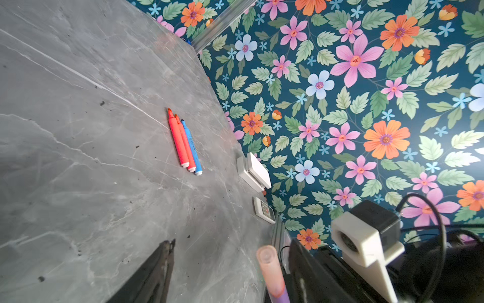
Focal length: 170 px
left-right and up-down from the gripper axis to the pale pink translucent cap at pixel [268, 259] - Right 1.1 inches; down 1.3 inches
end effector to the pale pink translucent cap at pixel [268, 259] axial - 0.7 inches
